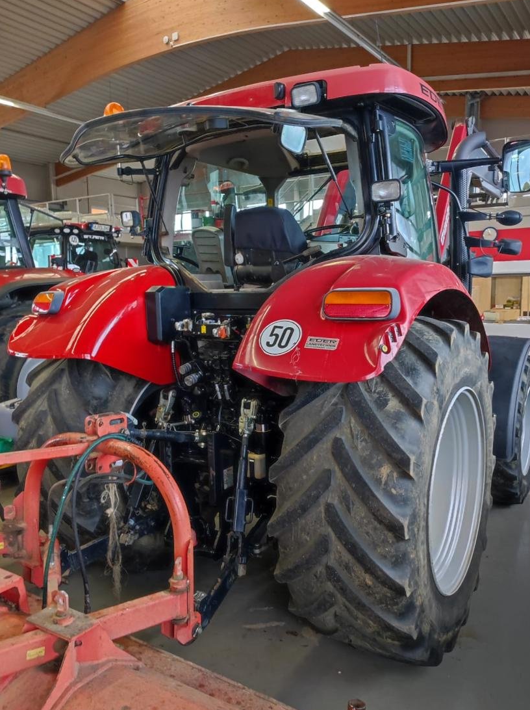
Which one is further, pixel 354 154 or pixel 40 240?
pixel 40 240

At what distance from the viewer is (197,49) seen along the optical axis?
1184 cm

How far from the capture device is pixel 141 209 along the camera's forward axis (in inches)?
117

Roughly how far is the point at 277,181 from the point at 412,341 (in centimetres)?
107

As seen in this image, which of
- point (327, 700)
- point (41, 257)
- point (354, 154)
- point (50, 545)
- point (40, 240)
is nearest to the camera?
point (50, 545)

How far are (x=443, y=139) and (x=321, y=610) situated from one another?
219cm

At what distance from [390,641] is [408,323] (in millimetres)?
965

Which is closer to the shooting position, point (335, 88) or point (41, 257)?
point (335, 88)

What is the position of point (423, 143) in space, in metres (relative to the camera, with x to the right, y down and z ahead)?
(0.73, -0.97, 2.72)

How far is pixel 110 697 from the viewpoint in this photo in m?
1.21

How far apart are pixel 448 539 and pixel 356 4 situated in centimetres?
711

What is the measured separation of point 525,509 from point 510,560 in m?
0.83

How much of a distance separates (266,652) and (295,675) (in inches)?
6.3

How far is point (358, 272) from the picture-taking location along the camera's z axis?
70.1 inches

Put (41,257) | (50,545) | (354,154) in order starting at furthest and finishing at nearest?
1. (41,257)
2. (354,154)
3. (50,545)

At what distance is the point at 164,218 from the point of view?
2.71 m

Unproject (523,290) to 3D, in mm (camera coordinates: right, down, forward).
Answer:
(4874, -1217, 11146)

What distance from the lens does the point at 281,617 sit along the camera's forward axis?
7.63 feet

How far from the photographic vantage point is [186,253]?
2689mm

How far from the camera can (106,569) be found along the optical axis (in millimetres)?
2527

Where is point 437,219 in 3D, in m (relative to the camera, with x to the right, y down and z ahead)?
(0.98, -0.77, 3.36)

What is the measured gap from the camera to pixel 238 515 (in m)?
1.94

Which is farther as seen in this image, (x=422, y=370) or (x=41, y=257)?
(x=41, y=257)
